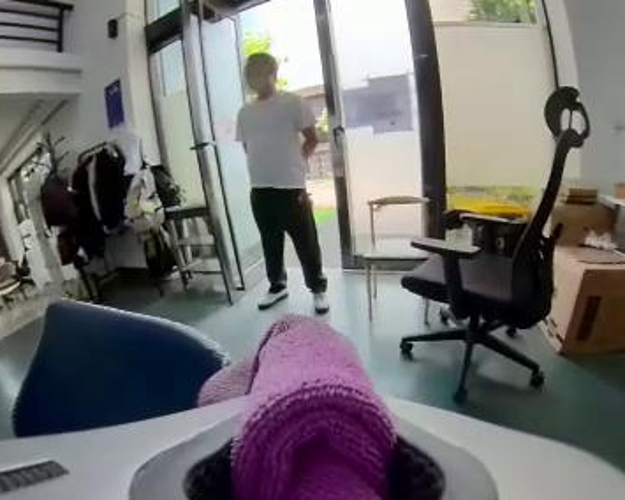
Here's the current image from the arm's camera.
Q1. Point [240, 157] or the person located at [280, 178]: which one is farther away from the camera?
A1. Point [240, 157]

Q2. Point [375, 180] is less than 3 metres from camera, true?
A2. Yep

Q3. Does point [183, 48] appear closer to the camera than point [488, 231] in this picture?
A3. Nope

